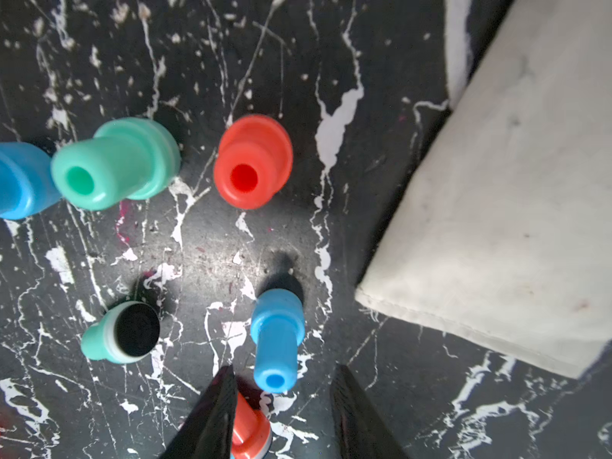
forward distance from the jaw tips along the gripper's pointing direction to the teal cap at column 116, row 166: 1.1 cm
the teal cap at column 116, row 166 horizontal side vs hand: Left
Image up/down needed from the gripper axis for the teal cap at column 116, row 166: Up
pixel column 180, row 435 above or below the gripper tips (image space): Below
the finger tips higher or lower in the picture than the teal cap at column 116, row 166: Lower
